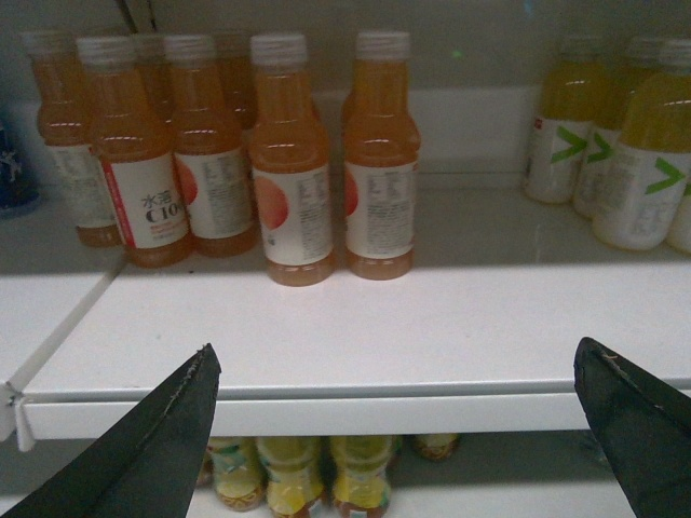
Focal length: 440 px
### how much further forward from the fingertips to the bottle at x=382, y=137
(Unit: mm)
269 mm.

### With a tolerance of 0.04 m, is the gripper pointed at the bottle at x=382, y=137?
Yes.

